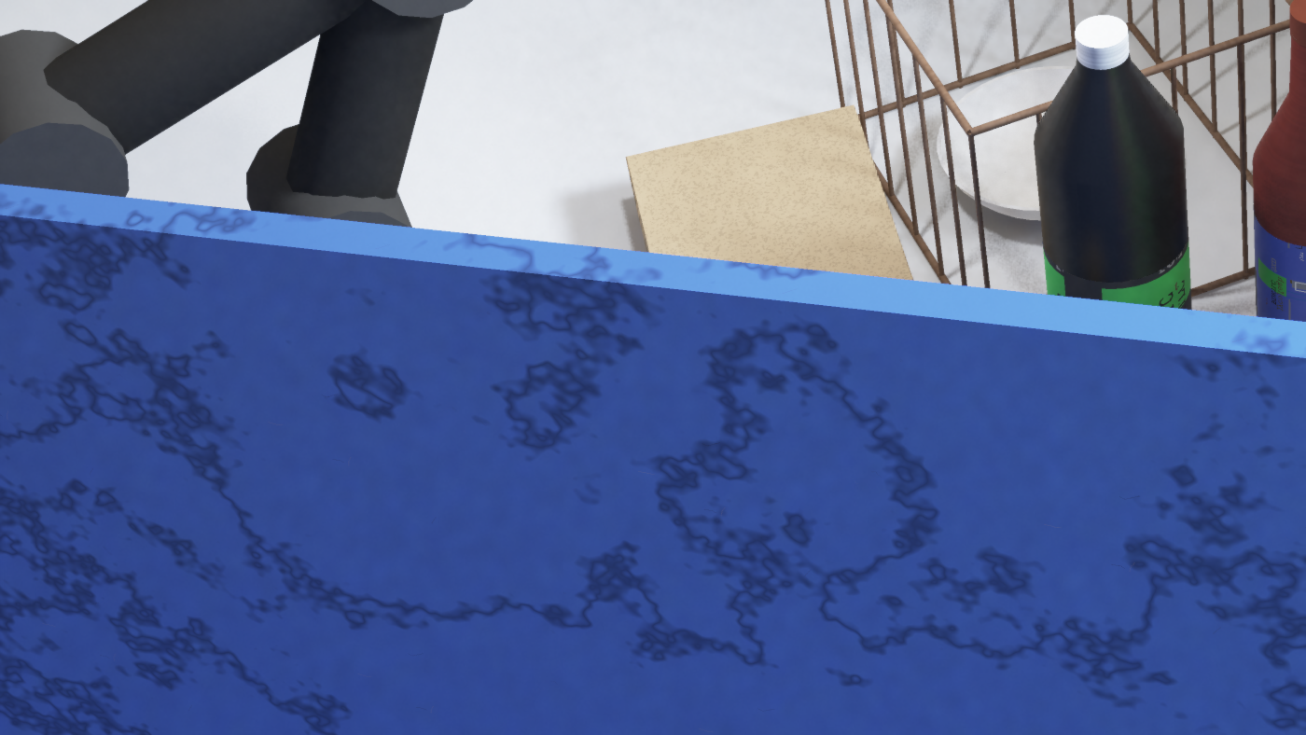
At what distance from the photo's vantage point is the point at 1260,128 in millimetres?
2088

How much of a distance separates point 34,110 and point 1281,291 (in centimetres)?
77.1

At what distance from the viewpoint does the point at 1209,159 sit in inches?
81.62

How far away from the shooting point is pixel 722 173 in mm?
2062

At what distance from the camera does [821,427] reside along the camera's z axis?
1275mm

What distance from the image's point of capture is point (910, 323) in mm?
1212

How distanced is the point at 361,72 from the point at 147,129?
0.14m

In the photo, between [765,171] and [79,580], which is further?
[765,171]

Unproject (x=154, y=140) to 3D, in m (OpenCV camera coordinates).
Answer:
(-0.383, -0.174, 2.280)

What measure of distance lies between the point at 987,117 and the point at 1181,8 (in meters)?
0.15

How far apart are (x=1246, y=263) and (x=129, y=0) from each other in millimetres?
962

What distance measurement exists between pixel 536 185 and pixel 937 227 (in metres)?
0.33

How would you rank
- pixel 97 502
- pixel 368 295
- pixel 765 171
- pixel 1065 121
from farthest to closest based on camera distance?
1. pixel 765 171
2. pixel 1065 121
3. pixel 97 502
4. pixel 368 295

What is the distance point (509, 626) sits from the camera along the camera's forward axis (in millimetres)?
1452

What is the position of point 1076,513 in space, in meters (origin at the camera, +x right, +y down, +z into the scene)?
(0.180, 0.062, 1.262)

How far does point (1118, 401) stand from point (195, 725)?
0.62 metres

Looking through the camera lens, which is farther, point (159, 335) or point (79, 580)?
point (79, 580)

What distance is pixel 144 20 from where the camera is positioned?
72.08 inches

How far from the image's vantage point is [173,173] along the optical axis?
7.374 feet

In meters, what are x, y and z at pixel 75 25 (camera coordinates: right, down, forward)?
(-0.468, -0.277, 2.405)

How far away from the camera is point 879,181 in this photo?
2.03m

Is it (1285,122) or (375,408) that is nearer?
(375,408)

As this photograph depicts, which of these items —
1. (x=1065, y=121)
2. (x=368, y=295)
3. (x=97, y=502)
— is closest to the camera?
(x=368, y=295)
